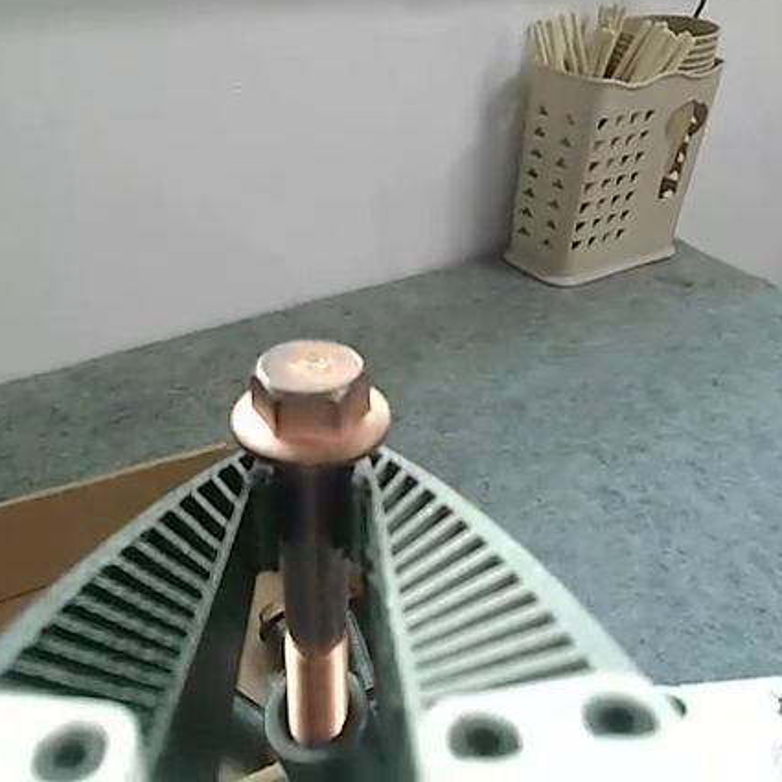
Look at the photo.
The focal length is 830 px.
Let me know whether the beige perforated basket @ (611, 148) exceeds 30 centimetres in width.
No
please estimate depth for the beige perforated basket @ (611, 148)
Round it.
The beige perforated basket @ (611, 148) sits about 55 centimetres away.
